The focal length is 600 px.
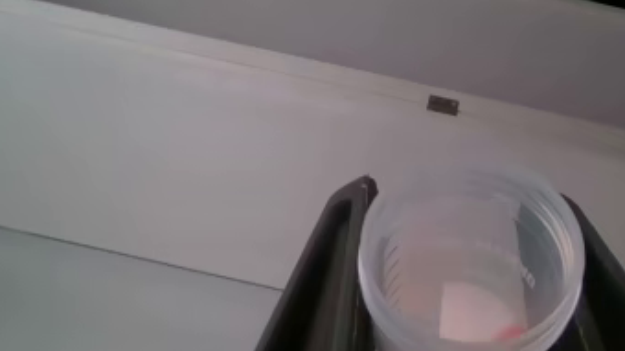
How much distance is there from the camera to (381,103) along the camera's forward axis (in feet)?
2.752

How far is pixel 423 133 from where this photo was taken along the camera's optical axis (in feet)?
2.780

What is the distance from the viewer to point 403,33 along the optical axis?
39.98 inches

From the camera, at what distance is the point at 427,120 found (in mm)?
837

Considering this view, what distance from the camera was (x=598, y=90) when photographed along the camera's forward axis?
977 millimetres

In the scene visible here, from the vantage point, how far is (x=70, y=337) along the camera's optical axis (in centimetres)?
105.1

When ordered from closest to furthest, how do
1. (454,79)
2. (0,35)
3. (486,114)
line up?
(486,114), (0,35), (454,79)

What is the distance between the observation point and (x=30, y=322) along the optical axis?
1063 mm

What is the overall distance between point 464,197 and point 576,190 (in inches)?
31.72

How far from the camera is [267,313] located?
1.030 meters

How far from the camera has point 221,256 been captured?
40.45 inches

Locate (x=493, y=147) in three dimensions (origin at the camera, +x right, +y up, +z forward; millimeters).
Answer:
(259, 39, 827)

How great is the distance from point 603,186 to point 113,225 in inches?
30.96

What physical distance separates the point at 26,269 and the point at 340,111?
2.071 ft

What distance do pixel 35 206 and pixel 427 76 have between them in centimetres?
69.5

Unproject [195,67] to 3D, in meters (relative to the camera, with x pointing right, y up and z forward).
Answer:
(-0.157, 0.148, 0.865)

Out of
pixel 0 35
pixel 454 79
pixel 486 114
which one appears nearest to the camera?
pixel 486 114

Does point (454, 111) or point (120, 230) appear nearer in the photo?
point (454, 111)

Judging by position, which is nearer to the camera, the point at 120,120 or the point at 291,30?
the point at 120,120

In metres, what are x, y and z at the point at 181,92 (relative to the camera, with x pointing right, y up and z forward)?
(-0.182, 0.115, 0.890)

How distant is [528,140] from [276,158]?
36.9 centimetres

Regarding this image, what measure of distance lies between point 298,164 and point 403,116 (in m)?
0.177

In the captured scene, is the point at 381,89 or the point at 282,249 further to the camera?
the point at 282,249
